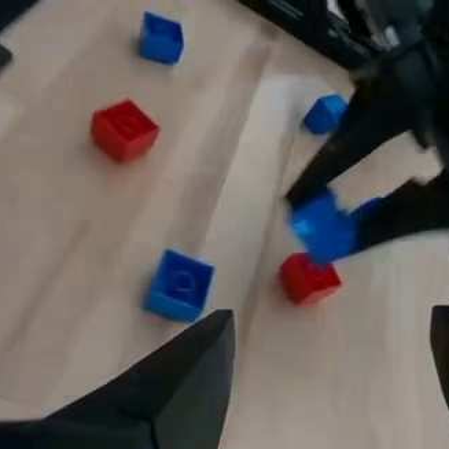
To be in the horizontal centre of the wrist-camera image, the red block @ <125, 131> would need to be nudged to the right.
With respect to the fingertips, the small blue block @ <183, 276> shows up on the left side of the frame.
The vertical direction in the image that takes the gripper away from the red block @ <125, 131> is down.
